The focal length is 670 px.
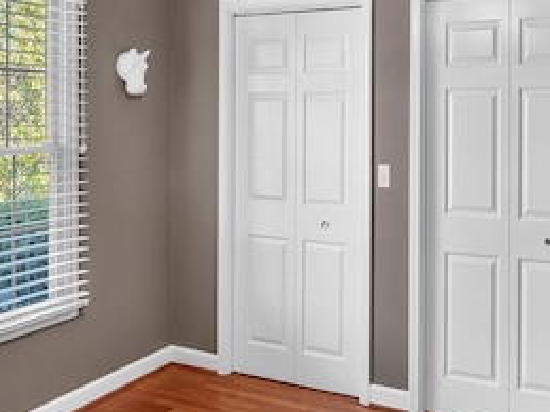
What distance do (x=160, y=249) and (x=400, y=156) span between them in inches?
63.0

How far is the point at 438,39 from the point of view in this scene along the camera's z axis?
10.3 ft

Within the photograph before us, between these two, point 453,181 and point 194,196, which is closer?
point 453,181

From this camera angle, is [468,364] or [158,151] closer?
[468,364]

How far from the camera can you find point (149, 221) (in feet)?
13.2

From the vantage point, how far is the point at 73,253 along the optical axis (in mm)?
3555

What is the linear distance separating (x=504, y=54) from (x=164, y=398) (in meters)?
2.47

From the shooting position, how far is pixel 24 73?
325 centimetres

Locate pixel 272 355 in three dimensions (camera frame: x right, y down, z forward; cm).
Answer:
(1, 80, 391)

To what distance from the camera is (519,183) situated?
302 cm

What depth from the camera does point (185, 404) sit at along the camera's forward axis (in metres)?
3.69

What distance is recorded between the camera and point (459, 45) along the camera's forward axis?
121 inches

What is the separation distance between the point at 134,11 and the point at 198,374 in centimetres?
208

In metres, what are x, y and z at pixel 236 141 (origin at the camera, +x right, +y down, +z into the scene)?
(-0.20, -0.38, 3.87)

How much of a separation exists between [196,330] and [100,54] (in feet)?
5.51

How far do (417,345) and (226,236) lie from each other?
4.11 ft

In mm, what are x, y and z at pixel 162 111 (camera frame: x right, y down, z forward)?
(-648, -572, 4033)

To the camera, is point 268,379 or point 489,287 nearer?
point 489,287

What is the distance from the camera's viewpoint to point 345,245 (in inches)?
141

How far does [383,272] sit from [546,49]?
4.48 ft

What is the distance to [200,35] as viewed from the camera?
3883 millimetres
